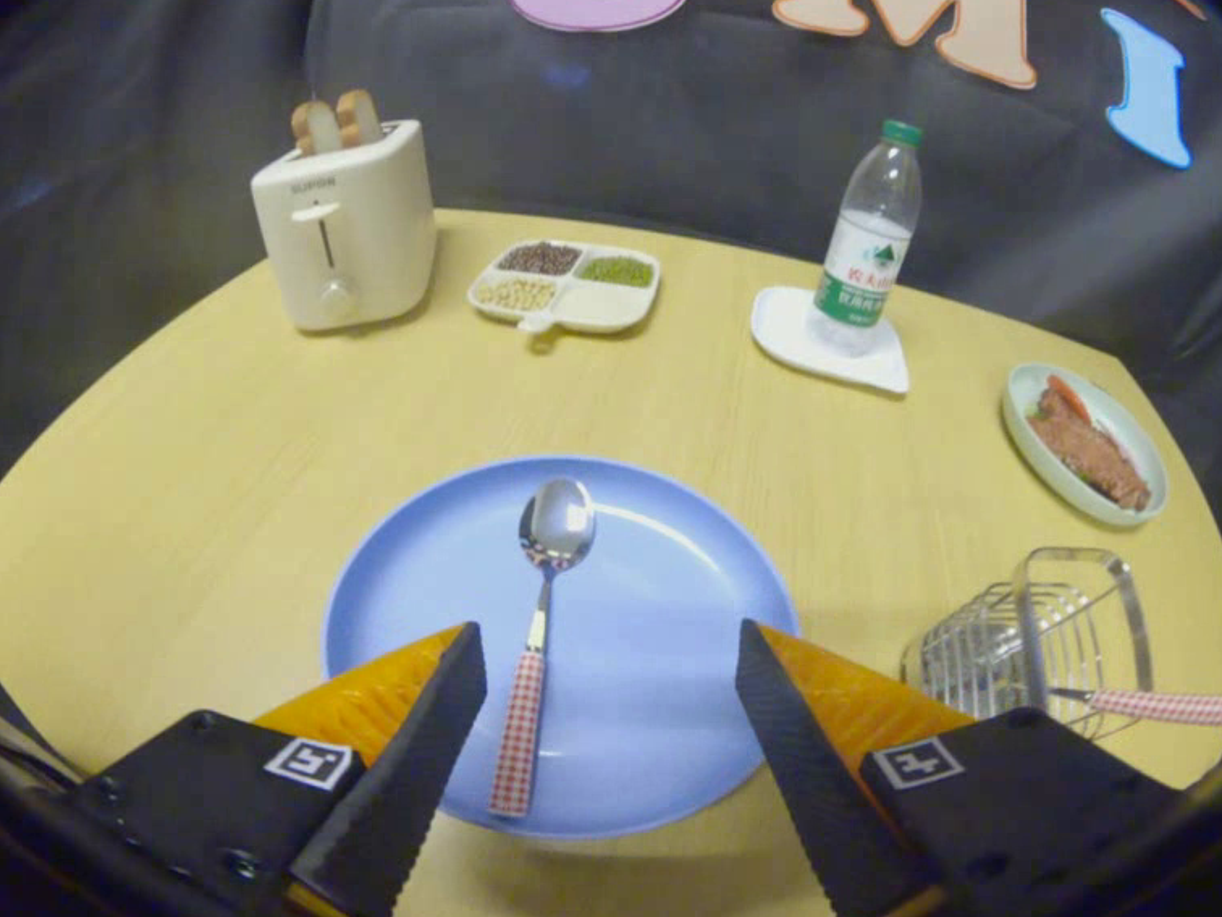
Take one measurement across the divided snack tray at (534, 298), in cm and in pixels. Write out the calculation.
True size ≈ 17.0 cm
Edge pixels: (469, 285), (658, 285)
Size in pixels = 658 - 469 = 189 px
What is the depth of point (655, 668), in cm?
21.4
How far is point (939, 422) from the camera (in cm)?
37.1
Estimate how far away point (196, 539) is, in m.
0.239
